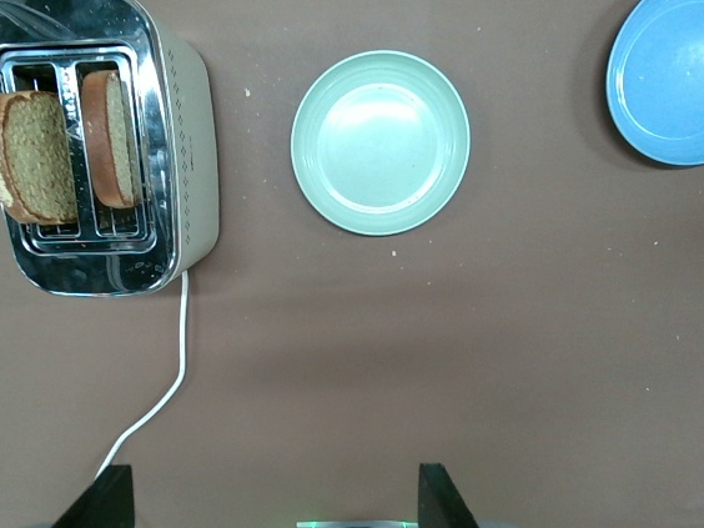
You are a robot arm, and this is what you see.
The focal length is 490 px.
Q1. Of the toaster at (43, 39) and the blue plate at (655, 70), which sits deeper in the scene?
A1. the blue plate

